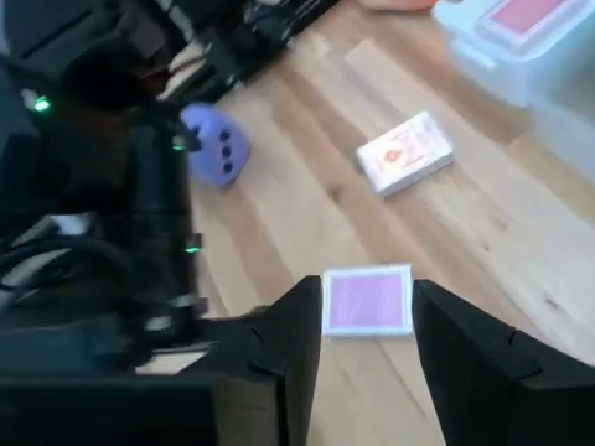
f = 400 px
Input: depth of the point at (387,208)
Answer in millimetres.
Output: 442 mm
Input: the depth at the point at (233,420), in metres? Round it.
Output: 0.04 m
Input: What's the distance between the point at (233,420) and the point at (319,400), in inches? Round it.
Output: 15 in
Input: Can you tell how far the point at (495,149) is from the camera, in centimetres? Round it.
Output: 41 cm
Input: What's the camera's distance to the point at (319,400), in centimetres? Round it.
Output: 39 cm
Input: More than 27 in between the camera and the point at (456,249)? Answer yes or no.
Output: no
